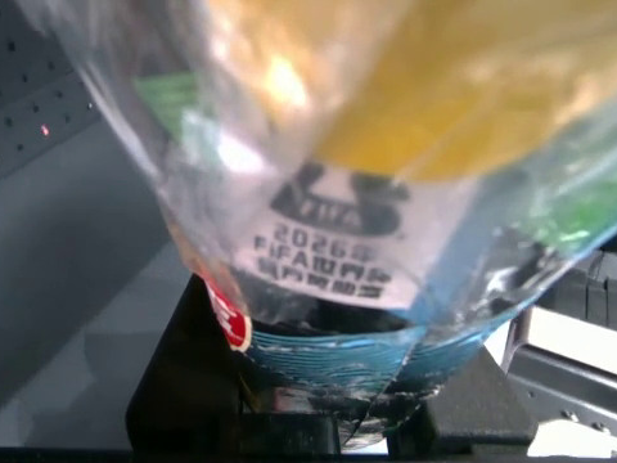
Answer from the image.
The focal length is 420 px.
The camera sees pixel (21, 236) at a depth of 281 mm.
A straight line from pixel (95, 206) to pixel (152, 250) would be 64 mm long.
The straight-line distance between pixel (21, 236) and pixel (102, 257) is 62 mm.
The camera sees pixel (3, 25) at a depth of 280 mm.
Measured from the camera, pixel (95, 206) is 312 mm away.
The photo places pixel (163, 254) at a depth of 294 mm.
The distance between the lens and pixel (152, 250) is 294 mm.
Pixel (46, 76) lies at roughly 324 mm from the camera.
